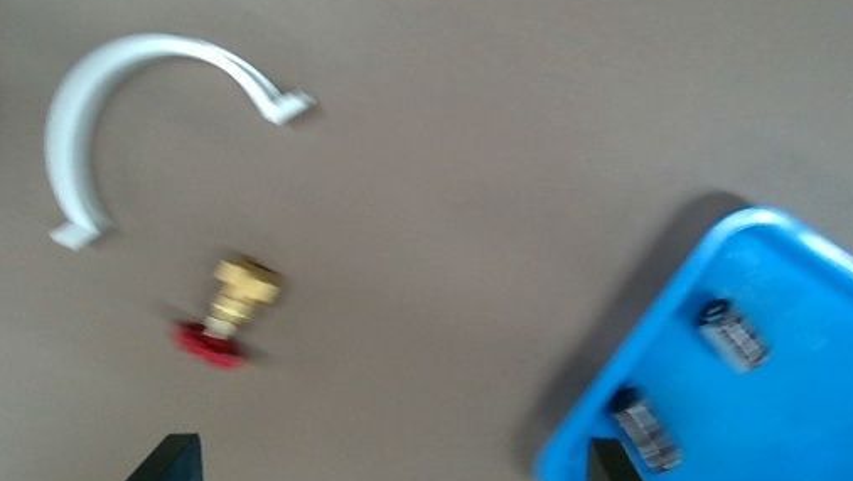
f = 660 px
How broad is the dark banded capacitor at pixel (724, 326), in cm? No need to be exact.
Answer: Somewhere near 3 cm.
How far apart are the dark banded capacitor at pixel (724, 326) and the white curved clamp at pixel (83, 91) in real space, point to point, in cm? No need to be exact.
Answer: roughly 46 cm
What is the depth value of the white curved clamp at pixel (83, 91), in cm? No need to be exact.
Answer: 43 cm from the camera.
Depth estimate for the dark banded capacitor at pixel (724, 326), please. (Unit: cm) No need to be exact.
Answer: Roughly 45 cm from the viewpoint.
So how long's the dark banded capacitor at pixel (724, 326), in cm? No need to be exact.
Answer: Looks like 5 cm.
